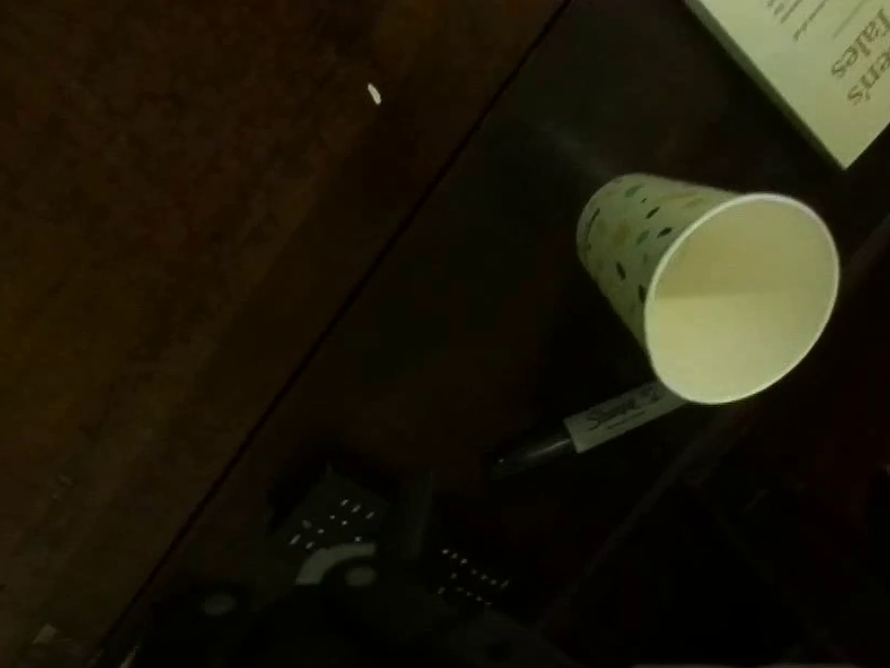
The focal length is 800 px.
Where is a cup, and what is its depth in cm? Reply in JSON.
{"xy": [712, 263], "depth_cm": 38.5}
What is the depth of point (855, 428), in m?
0.43
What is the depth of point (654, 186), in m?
0.36
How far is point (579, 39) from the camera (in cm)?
36.4
